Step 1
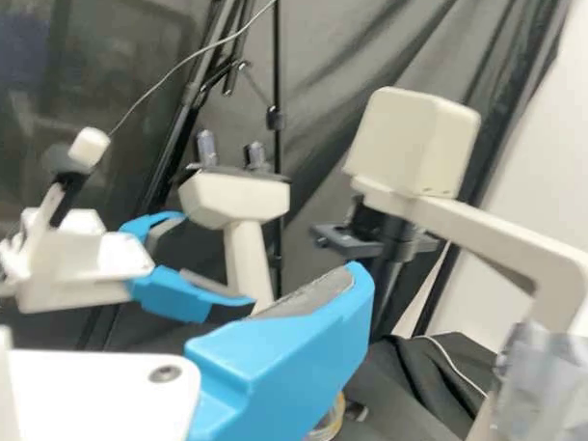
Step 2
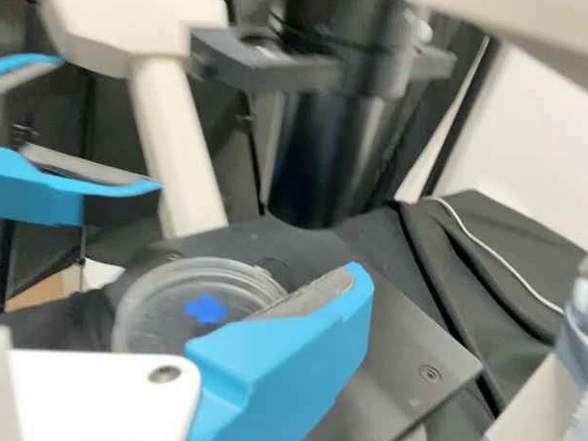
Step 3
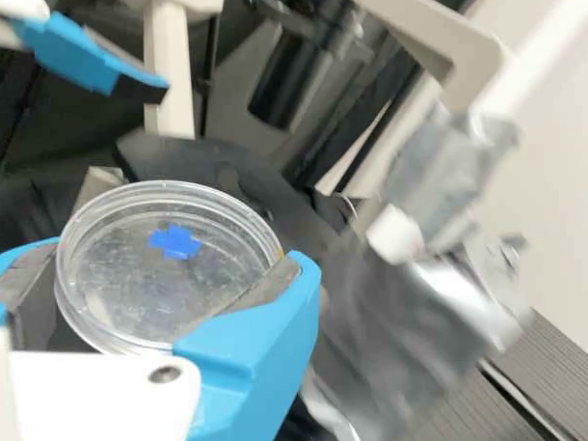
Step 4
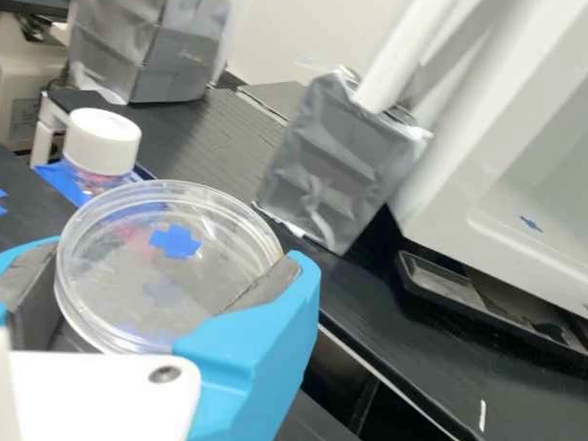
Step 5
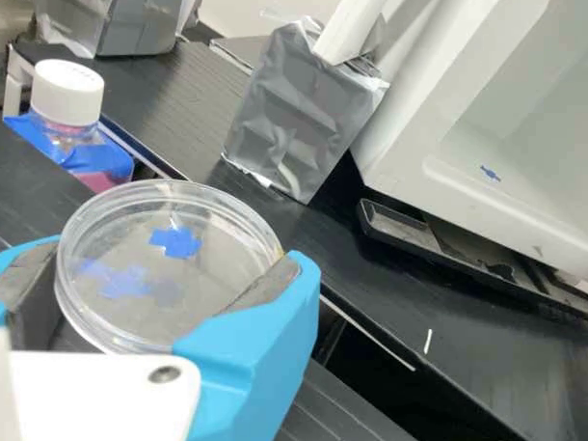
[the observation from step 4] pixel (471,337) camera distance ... 33.8 centimeters
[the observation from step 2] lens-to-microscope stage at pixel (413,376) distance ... 24.4 centimeters
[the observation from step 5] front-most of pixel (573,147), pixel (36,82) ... pixel (36,82)
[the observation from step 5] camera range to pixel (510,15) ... 26.6 centimeters
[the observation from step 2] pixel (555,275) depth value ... 66.7 centimeters
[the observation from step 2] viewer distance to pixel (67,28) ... 29.5 centimeters
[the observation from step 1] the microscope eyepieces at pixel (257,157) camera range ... 53.7 centimeters
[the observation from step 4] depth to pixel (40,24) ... 46.3 centimeters
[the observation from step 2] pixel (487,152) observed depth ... 85.6 centimeters
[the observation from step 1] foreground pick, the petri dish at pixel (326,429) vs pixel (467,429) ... the petri dish at pixel (326,429)
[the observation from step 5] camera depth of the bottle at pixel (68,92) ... 25.9 centimeters
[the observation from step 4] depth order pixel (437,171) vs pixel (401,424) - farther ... pixel (437,171)
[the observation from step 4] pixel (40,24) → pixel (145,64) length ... 18.6 centimeters
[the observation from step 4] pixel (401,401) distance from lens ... 26.2 centimeters
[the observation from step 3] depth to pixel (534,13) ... 89.9 centimeters
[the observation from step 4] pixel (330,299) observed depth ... 29.0 centimeters
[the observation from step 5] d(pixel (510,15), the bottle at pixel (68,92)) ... 27.8 centimeters
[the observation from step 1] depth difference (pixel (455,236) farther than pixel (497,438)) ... 3.9 centimeters
